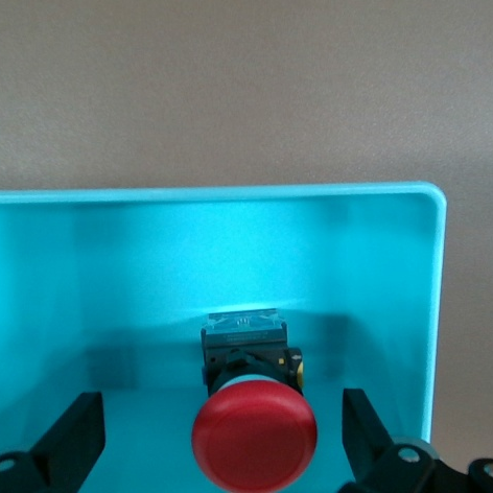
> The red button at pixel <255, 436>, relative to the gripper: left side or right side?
Right, I think.
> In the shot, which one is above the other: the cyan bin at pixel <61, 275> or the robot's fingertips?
The cyan bin at pixel <61, 275> appears above the robot's fingertips in the shot.
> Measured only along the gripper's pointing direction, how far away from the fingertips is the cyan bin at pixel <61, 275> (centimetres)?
Close to 1.4 centimetres.
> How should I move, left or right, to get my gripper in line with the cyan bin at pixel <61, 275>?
My answer: left.
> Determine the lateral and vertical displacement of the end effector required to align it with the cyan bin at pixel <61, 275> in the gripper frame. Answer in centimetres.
Go 7.2 centimetres to the left and 4.9 centimetres up.
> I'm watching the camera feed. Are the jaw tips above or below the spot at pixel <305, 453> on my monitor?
In the photo, the jaw tips are above the spot at pixel <305, 453>.
